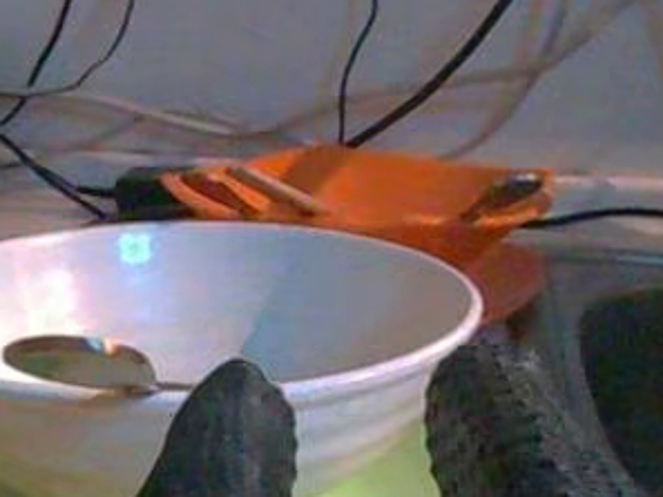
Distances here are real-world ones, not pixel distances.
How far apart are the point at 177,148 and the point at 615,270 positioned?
12.92 inches

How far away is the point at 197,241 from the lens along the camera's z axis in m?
0.32

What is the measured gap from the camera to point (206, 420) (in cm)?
8.6

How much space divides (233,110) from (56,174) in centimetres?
15.2

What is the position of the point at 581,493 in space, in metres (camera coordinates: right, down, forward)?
(0.019, 0.019, 0.069)

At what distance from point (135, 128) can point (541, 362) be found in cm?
39.4

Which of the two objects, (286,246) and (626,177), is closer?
(286,246)

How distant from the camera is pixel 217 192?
40.1 centimetres

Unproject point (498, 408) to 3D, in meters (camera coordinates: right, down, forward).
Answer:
(0.016, 0.015, 0.085)

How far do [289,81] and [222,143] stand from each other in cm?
6.9

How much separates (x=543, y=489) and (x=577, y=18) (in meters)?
0.58

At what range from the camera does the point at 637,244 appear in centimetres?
61.1

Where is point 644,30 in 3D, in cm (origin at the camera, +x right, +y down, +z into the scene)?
(20.1, -14.0, 60.3)

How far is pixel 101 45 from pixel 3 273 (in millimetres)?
435

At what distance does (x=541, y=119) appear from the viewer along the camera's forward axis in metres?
0.64

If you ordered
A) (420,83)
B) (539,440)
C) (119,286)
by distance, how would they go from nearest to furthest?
(539,440) < (119,286) < (420,83)

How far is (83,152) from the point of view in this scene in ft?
2.31

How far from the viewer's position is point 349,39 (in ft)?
2.08

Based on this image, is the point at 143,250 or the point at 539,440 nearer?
the point at 539,440

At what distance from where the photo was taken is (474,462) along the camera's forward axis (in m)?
0.08

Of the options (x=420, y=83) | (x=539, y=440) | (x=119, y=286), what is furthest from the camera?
(x=420, y=83)

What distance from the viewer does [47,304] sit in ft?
0.95

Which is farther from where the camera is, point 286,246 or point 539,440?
point 286,246
